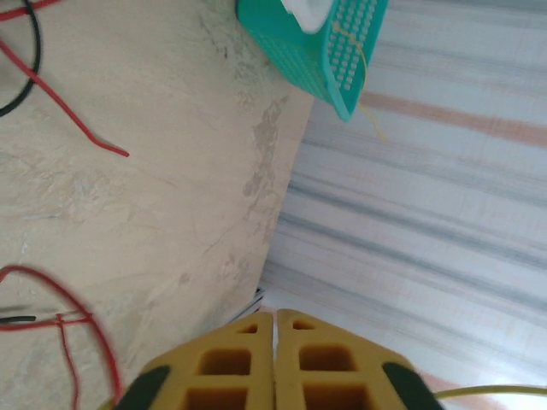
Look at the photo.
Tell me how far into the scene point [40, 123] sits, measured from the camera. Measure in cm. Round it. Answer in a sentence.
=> Point [40, 123] has a depth from the camera of 18cm.
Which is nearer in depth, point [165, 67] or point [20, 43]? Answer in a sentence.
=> Between point [165, 67] and point [20, 43], the one that comes first in depth is point [20, 43].
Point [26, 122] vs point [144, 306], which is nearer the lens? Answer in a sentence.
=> In this photo, of point [26, 122] and point [144, 306], the one closer to the camera is point [26, 122].
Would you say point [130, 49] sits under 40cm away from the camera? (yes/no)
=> Yes
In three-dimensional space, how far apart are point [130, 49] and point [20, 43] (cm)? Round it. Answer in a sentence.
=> The direct distance between point [130, 49] and point [20, 43] works out to 7cm.
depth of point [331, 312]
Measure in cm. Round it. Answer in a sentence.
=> The image puts point [331, 312] at a depth of 74cm.
